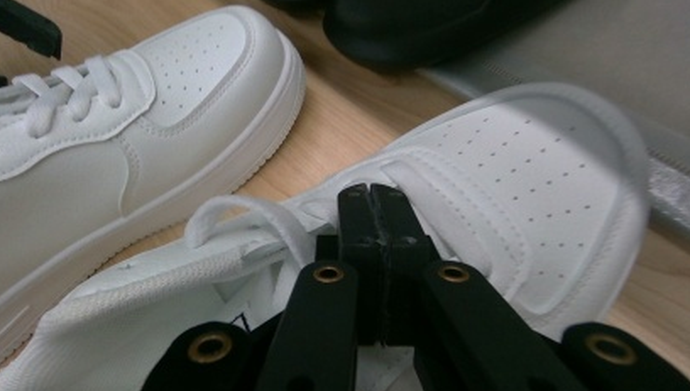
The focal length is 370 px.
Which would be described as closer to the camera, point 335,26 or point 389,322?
point 389,322

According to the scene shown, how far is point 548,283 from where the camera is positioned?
0.126 meters

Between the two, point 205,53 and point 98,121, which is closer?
point 98,121

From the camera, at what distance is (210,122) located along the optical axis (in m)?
0.179

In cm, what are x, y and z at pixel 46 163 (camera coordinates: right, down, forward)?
(-12.4, -1.3, 15.0)

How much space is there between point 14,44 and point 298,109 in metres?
0.318

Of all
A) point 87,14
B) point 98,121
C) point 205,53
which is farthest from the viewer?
point 87,14

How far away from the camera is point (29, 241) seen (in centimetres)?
16.1

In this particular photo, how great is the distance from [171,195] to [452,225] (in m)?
0.140

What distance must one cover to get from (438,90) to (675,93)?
0.114 meters

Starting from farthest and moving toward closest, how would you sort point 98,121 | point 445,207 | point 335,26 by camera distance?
1. point 335,26
2. point 98,121
3. point 445,207

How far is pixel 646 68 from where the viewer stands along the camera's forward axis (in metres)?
0.193

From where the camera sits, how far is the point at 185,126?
0.174 m

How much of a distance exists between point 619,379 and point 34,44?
0.334 m

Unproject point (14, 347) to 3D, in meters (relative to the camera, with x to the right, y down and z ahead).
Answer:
(-0.181, 0.083, 0.197)

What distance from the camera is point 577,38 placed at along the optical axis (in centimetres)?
21.0

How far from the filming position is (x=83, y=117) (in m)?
0.157

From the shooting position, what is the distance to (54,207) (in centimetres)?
15.9

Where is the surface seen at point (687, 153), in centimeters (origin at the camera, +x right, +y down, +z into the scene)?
(15.6, -1.9, 17.0)

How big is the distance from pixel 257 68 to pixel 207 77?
0.083 ft

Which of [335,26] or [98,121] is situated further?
[335,26]

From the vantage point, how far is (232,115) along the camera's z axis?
0.185m

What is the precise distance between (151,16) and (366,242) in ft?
1.087
